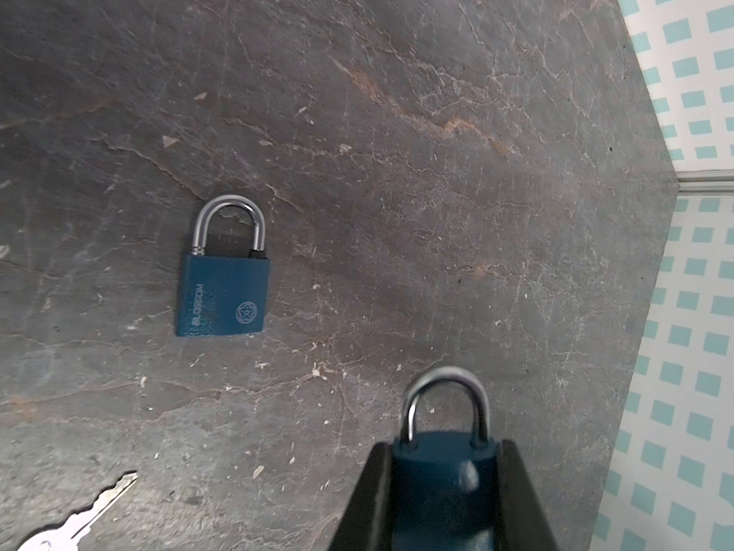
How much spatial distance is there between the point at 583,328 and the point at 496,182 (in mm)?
241

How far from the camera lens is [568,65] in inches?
14.18

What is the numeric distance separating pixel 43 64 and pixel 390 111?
0.162 meters

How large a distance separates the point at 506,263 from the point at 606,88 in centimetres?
26.2

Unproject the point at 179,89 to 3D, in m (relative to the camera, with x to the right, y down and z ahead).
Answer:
(-0.082, -0.079, 0.188)

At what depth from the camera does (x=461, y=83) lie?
0.922 ft

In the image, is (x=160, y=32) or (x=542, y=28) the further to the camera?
(x=542, y=28)

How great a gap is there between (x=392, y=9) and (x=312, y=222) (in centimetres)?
13.9

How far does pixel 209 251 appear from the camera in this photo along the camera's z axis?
20.5 centimetres

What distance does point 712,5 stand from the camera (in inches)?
15.21

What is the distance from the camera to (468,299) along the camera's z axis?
317 millimetres

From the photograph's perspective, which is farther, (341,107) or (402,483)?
(341,107)

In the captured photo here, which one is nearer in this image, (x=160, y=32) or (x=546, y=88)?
(x=160, y=32)

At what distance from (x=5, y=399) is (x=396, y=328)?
0.606 ft

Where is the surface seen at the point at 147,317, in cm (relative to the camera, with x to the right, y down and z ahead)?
(-9.5, 1.6, 19.6)

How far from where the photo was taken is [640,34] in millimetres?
464

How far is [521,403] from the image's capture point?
0.380 meters

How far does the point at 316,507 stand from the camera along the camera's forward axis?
25.9 centimetres

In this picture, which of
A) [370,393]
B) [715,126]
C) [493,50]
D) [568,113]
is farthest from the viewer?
[715,126]

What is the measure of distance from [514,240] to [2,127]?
0.322 meters

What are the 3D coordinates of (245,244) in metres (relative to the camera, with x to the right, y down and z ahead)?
(-0.060, -0.016, 0.214)

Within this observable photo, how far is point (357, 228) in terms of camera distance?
0.249 meters

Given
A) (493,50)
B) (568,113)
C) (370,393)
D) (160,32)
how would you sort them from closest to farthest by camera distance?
(160,32)
(370,393)
(493,50)
(568,113)
